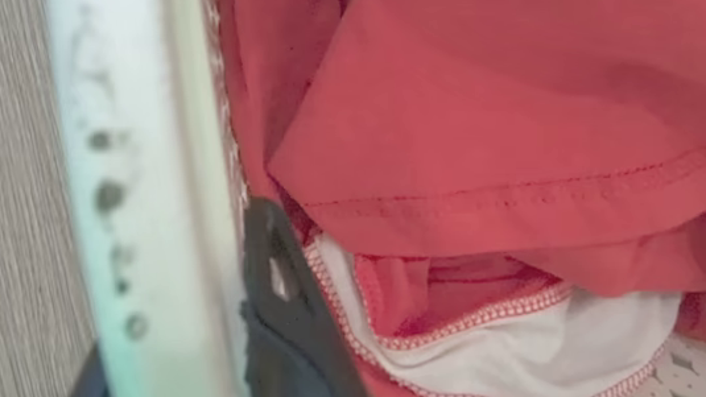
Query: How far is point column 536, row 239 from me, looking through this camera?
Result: 16.0 centimeters
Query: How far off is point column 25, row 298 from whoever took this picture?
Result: 32.8 centimeters
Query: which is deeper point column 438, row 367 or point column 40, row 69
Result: point column 40, row 69
